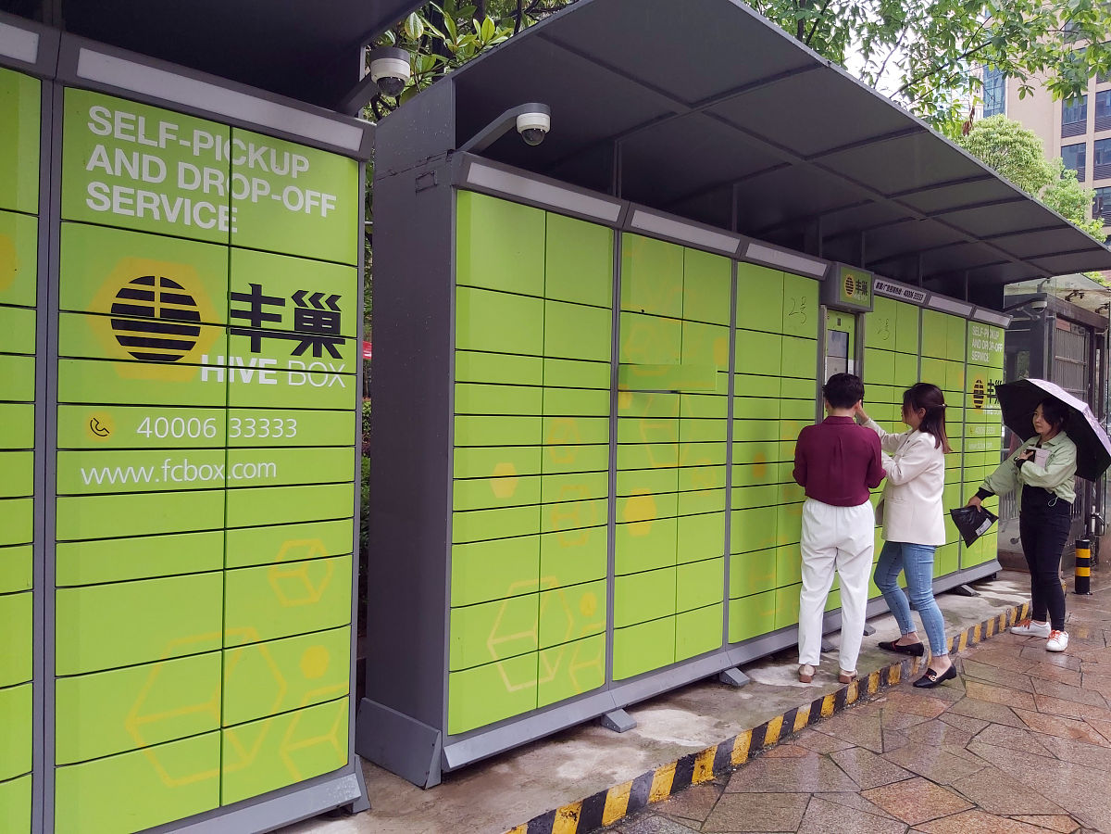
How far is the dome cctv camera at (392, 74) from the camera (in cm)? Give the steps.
Endpoints: (389, 46), (389, 97)
Physical span ≈ 14.5 cm
Span in pixels = 97 - 46 = 51 px
Focal length ≈ 830 px
Depth = focal length · physical span / span in pixels = 830 · 14.5 / 51 = 236.0 cm
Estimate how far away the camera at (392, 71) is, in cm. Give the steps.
Endpoints: (389, 46), (389, 97)
Physical span ≈ 14.5 cm
Span in pixels = 97 - 46 = 51 px
Depth = focal length · physical span / span in pixels = 830 · 14.5 / 51 = 236.0 cm
